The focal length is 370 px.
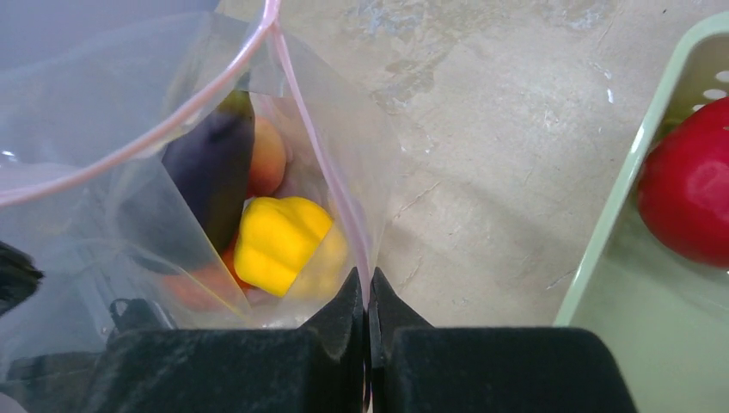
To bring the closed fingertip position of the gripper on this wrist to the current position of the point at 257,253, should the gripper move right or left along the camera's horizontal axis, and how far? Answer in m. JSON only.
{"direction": "left", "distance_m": 0.070}

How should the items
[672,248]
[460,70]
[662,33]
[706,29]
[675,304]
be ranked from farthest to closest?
[460,70] > [662,33] > [675,304] > [672,248] > [706,29]

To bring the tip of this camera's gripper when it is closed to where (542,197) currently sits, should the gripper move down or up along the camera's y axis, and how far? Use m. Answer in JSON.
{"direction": "up", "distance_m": 0.035}

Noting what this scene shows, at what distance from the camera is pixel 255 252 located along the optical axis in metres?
0.237

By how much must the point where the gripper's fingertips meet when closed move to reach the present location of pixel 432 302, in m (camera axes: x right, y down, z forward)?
(0.045, 0.038, 0.116)

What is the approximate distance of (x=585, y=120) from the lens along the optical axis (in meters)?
0.239

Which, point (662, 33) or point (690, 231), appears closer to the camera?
point (690, 231)

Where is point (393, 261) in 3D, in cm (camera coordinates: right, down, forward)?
(1.7, 3.7, 28.3)

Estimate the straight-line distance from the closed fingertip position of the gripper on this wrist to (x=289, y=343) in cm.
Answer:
11.6

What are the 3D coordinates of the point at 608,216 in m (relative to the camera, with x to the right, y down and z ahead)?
(0.098, 0.002, 0.153)

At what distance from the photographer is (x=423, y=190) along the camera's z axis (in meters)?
0.282

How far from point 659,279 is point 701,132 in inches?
3.44

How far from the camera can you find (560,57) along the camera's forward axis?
0.827 feet

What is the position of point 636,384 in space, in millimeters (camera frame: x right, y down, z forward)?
(146, 95, 203)

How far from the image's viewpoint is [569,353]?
0.033 m

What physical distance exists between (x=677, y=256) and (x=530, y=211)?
0.264ft

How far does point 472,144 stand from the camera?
0.270 meters

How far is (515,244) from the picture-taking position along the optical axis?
24.6cm

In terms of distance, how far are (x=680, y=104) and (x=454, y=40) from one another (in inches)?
6.37

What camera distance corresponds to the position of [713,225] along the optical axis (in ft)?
0.497

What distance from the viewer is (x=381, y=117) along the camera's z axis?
0.308m

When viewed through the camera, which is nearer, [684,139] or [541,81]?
[684,139]

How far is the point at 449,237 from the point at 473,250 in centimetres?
2.0

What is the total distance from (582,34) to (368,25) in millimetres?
173

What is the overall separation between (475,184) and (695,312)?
141 millimetres

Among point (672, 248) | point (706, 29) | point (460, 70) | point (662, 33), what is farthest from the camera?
point (460, 70)

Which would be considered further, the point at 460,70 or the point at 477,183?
the point at 460,70
